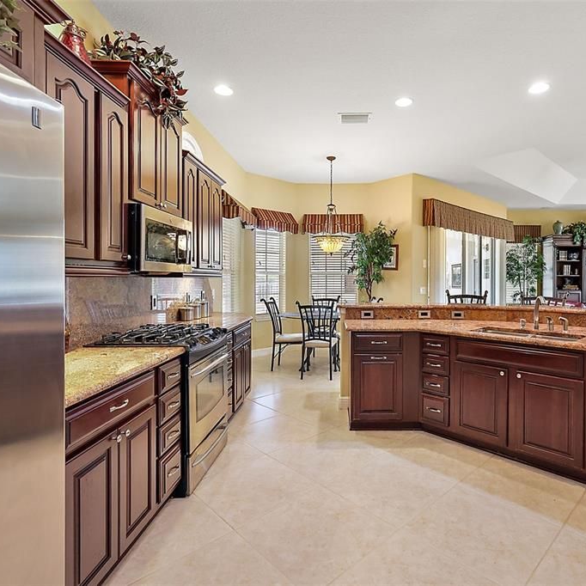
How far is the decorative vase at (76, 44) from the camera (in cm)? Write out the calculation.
Edges: (60, 33), (89, 60)
Real span: about 21.8 cm
Span in pixels = sqrt((89 - 60)^2 + (60 - 33)^2) = 40 px
Focal length: about 380 px
Depth = focal length * real span / span in pixels = 380 * 21.8 / 40 = 207.1 cm
